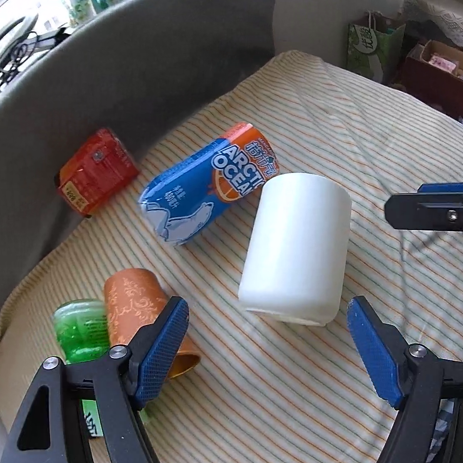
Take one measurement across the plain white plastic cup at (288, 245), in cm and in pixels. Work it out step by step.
True span ≈ 6.5 cm
Endpoints: (251, 237), (346, 258)
Span in the image = √((346 - 251)² + (258 - 237)²) = 97 px
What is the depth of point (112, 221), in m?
0.266
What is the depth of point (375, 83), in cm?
31.5
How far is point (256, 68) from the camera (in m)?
0.398
